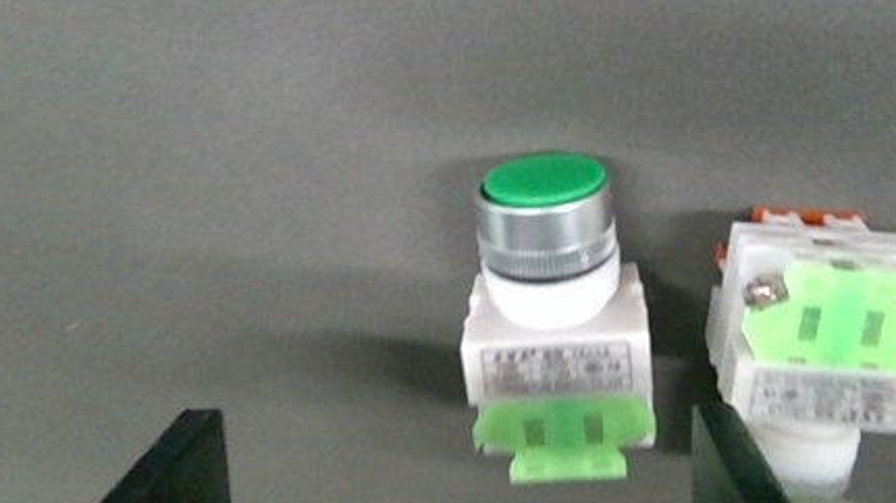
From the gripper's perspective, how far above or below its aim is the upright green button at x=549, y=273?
Estimate: 4.1 centimeters up.
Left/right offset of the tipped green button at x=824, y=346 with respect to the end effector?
From here, 7.0 centimeters to the right.
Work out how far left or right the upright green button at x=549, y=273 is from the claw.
Estimate: 1.7 centimeters to the right.
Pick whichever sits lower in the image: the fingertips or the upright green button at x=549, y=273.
In the image, the fingertips appear lower than the upright green button at x=549, y=273.
